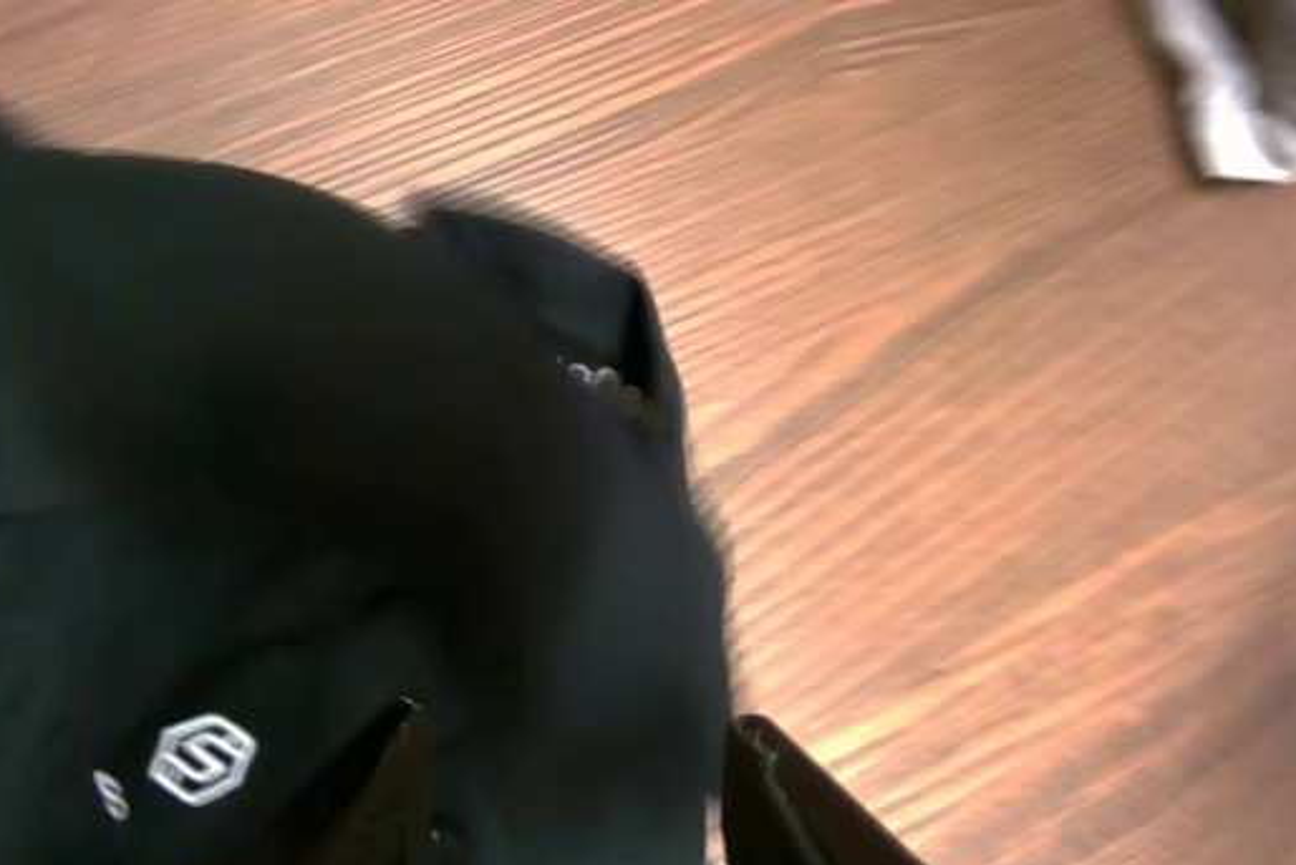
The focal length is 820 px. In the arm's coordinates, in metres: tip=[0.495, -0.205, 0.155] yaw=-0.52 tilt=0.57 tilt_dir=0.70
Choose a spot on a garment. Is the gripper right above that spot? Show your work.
Garment: at (215, 495)
Going straight down, the gripper lands at: (468, 608)
Gap right in the image: about -0.070 m
Gap up in the image: about 0.031 m
Image right, in the arm's axes = (cos(yaw), sin(yaw)) = (cos(-0.52), sin(-0.52)) = (0.868, -0.497)
Image up, in the arm's axes = (-sin(yaw), cos(yaw)) = (0.497, 0.868)
Move = gap right * image right + gap up * image up = -0.070 * (0.868, -0.497) + 0.031 * (0.497, 0.868) = (-0.045, 0.062) m
Target = tip + move = (0.495, -0.205) + (-0.045, 0.062) = (0.450, -0.143) m
Distance to move = sqrt((-0.045)^2 + 0.062^2) = 0.077 m
Lined up (within 0.02 m)? 0.077 >= 0.02, so no
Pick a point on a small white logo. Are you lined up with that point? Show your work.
Small white logo: at (205, 755)
Going straight down, the gripper lands at: (468, 608)
Gap right in the image: about -0.068 m
Gap up in the image: about -0.037 m
Image right, in the arm's axes = (cos(yaw), sin(yaw)) = (cos(-0.52), sin(-0.52)) = (0.868, -0.497)
Image up, in the arm's axes = (-sin(yaw), cos(yaw)) = (0.497, 0.868)
Move = gap right * image right + gap up * image up = -0.068 * (0.868, -0.497) + (-0.037) * (0.497, 0.868) = (-0.077, 0.002) m
Target = tip + move = (0.495, -0.205) + (-0.077, 0.002) = (0.418, -0.203) m
Distance to move = sqrt((-0.077)^2 + 0.002^2) = 0.077 m
Lined up (within 0.02 m)? 0.077 >= 0.02, so no
